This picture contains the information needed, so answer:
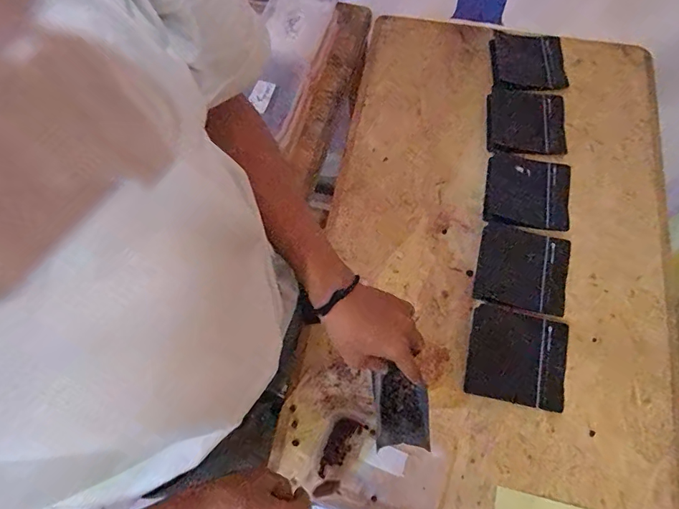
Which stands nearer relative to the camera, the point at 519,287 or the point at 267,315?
the point at 267,315

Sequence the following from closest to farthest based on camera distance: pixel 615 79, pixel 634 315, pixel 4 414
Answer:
1. pixel 4 414
2. pixel 634 315
3. pixel 615 79

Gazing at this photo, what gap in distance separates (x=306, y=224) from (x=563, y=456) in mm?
501

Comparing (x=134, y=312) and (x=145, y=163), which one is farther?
(x=134, y=312)

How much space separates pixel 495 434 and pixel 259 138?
516 millimetres

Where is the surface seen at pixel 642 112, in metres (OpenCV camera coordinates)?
(0.576, -0.271, 0.767)

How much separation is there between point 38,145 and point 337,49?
2.579ft

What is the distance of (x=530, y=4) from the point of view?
1301 millimetres

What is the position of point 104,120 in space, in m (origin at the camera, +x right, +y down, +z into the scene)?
(-0.109, -0.063, 0.209)

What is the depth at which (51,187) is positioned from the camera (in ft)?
0.652

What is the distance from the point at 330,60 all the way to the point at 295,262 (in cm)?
59.0

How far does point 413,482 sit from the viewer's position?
58.3 cm

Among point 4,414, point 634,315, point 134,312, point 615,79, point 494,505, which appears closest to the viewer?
point 4,414

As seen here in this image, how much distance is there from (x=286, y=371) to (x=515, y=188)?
19.72 inches

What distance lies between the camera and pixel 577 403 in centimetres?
60.9

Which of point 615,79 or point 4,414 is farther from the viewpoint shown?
point 615,79

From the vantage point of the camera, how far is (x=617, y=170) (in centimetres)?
73.7

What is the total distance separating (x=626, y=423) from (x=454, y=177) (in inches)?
18.63

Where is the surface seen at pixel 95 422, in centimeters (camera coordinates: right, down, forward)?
(-14.0, 9.7, 25.8)

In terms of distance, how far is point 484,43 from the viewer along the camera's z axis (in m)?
0.869

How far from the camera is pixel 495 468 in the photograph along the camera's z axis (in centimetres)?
58.9

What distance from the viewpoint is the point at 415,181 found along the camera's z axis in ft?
2.508

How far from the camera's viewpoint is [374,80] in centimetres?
85.8
